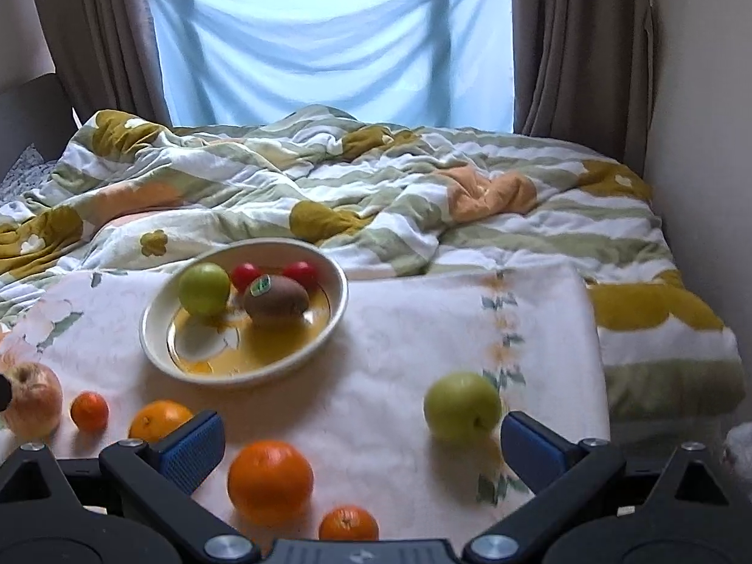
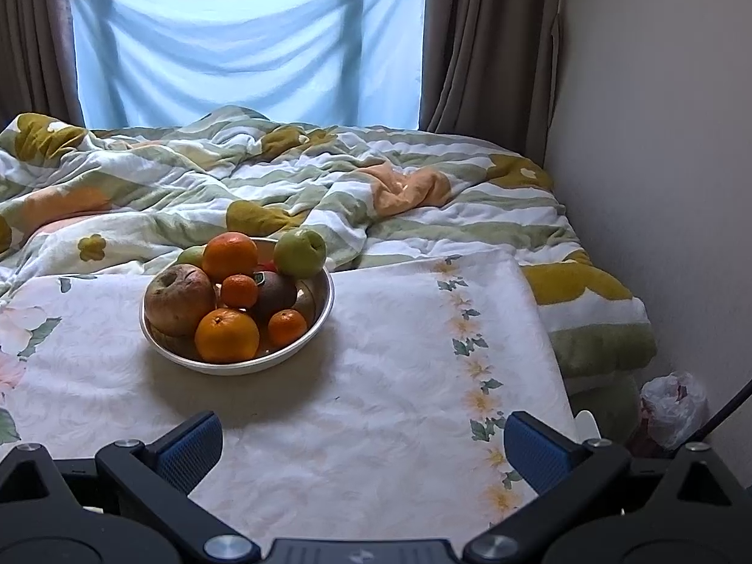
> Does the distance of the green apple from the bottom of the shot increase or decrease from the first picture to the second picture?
increase
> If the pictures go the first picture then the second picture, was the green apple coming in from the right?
yes
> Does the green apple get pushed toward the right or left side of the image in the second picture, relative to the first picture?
left
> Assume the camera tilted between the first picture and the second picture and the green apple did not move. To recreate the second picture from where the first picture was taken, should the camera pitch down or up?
down
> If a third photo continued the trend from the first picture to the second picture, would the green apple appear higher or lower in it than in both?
higher
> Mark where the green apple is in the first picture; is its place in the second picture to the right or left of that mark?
left
